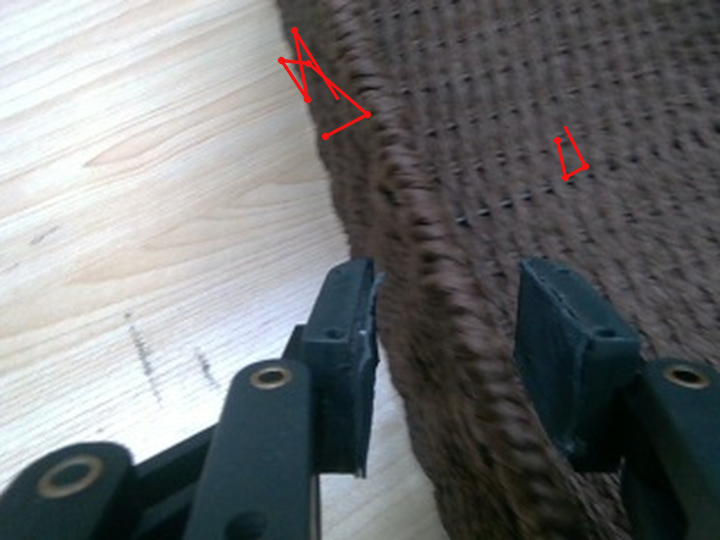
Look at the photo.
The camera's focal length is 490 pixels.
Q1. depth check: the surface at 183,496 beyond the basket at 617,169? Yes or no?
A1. no

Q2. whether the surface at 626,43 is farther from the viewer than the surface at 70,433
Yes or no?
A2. yes

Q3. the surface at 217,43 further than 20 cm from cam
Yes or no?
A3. yes

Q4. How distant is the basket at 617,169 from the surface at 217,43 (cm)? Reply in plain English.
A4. Best guess: 21.4 cm.

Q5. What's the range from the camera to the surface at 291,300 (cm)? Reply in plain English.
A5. Its depth is about 21.3 cm.

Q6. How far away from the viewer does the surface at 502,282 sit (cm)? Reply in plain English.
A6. Somewhere near 19.7 cm.

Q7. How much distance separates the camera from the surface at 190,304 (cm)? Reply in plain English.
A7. Roughly 21.4 cm.

